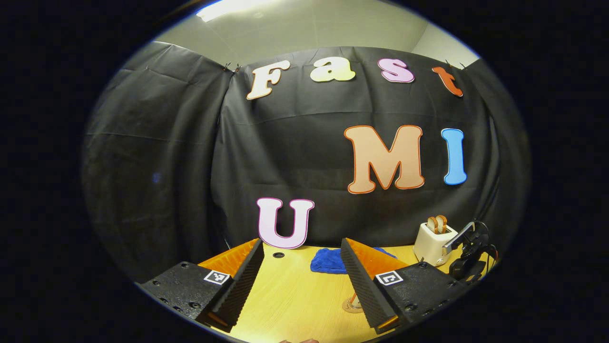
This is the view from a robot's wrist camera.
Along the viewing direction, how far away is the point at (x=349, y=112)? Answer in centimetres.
60.3
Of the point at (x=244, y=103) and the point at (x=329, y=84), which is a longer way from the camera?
point at (x=244, y=103)
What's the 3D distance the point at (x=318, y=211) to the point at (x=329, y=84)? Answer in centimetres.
69.9
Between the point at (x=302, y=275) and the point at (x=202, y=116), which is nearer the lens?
point at (x=302, y=275)
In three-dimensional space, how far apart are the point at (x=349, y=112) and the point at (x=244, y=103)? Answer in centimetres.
60.2
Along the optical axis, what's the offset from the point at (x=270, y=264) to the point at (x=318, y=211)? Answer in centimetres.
15.9
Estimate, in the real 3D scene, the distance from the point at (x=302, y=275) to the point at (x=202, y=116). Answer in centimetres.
98.5
